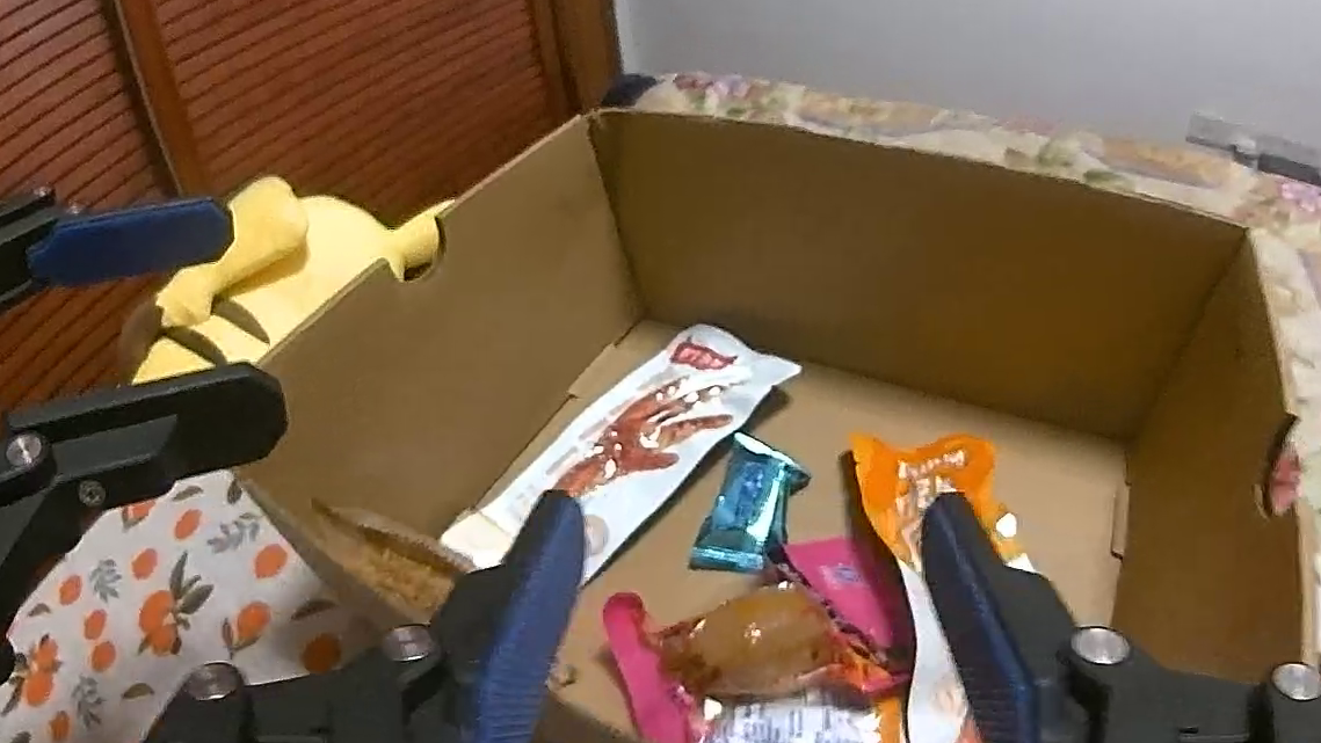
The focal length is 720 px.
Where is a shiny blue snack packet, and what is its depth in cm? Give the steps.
Position in the image: (741, 526)
Opposite edges: (715, 499), (784, 524)
Size in the image = √((784 − 715)² + (524 − 499)²) = 73 px
True size ≈ 3.0 cm
Depth = focal length × true size / size in the image = 720 × 3.0 / 73 = 29.6 cm
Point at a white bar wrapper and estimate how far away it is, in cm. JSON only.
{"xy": [644, 438], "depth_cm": 30.5}
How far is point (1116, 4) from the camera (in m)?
1.567
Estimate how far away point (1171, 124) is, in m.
1.691
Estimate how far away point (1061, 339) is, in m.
0.291
